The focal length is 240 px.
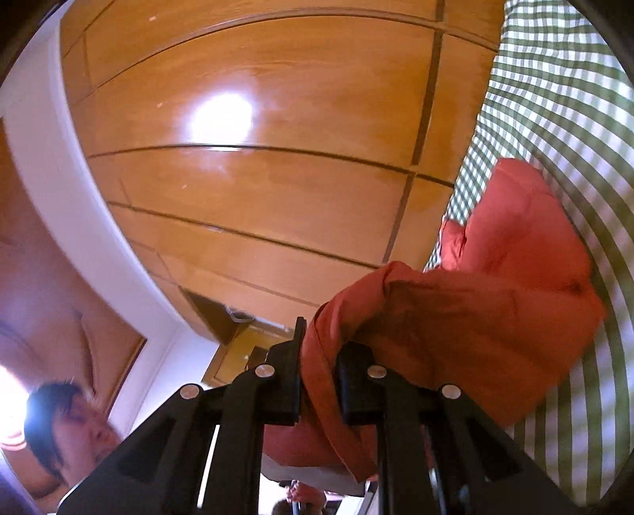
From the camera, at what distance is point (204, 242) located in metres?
1.046

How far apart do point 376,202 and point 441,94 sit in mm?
351

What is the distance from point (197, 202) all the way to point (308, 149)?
0.531 m

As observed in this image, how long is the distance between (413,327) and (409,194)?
574 millimetres

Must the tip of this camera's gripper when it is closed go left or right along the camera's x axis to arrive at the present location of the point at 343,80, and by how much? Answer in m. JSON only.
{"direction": "right", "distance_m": 0.060}

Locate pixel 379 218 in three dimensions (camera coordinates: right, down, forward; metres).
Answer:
(0.186, -0.146, 0.691)

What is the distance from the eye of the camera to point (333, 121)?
1.655 ft

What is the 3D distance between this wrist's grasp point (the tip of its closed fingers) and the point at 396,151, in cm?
54.0

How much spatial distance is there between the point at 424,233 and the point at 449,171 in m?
0.218

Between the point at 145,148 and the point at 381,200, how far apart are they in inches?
35.92

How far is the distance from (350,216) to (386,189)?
14.9cm

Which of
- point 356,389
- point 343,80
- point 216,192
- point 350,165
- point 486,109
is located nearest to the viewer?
point 356,389

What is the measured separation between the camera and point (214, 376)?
2.930 m

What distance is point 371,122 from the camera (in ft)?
1.578

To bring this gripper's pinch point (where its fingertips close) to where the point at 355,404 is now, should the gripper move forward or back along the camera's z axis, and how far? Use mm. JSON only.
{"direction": "back", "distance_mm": 59}

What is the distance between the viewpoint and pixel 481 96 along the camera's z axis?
33.9cm

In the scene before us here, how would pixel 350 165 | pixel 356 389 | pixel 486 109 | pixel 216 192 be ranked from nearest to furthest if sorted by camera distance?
1. pixel 356 389
2. pixel 486 109
3. pixel 350 165
4. pixel 216 192

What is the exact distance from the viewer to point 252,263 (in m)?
1.055

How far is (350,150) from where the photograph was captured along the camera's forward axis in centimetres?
55.4

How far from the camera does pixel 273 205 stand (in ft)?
2.523

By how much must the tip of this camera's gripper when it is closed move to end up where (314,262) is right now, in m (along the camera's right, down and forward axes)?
(-0.007, -0.058, 0.795)

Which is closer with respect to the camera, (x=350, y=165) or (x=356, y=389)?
(x=356, y=389)

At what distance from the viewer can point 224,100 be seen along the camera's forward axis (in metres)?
0.517

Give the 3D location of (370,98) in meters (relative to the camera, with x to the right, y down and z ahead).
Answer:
(0.121, -0.377, 0.436)

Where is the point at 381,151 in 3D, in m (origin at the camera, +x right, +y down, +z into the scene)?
(0.160, -0.283, 0.533)

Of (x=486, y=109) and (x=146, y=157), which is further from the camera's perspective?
(x=146, y=157)

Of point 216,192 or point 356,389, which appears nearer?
point 356,389
